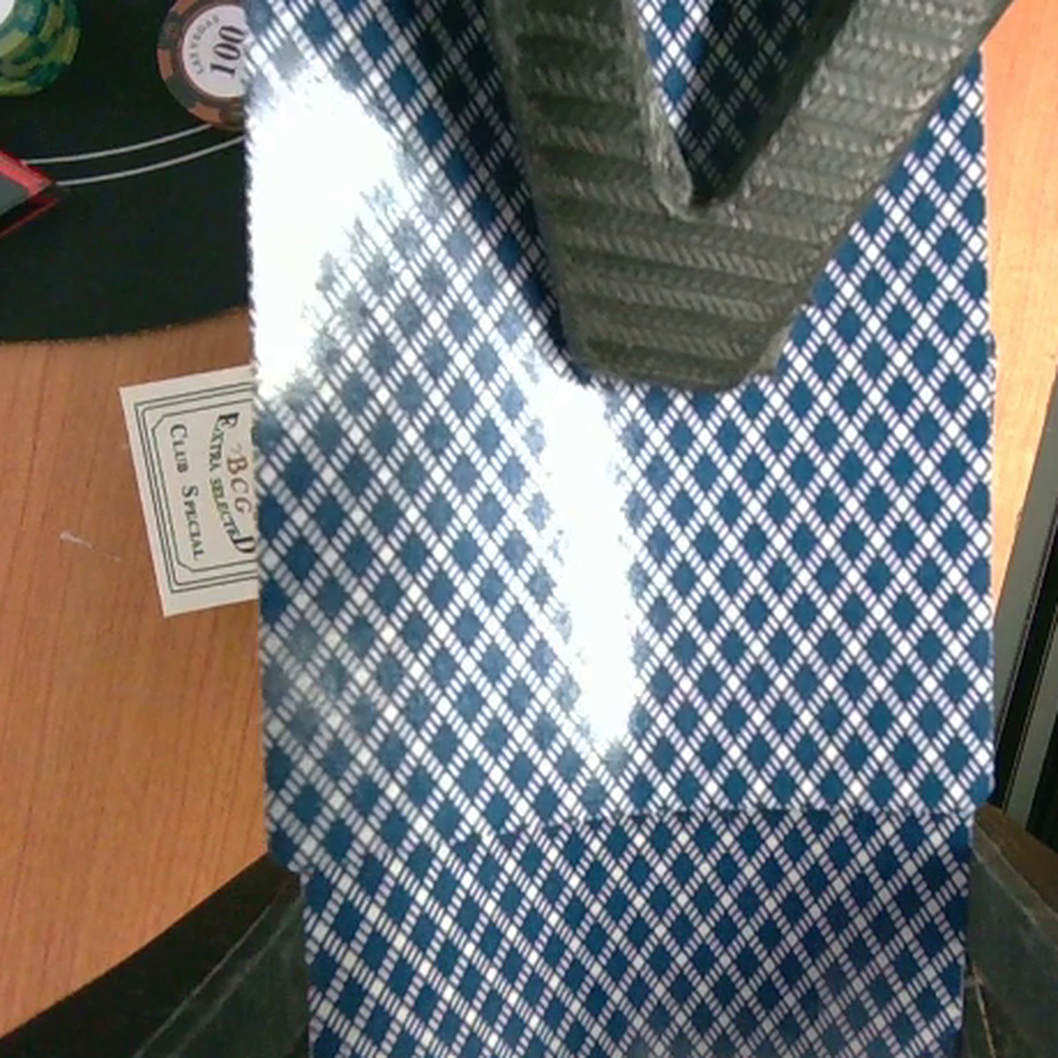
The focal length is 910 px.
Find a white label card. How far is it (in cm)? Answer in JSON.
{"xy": [190, 427], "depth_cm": 24.8}
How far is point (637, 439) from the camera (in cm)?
7.5
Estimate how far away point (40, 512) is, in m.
0.268
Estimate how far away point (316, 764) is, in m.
0.068
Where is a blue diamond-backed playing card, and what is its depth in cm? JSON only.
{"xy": [630, 658], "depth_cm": 7.7}
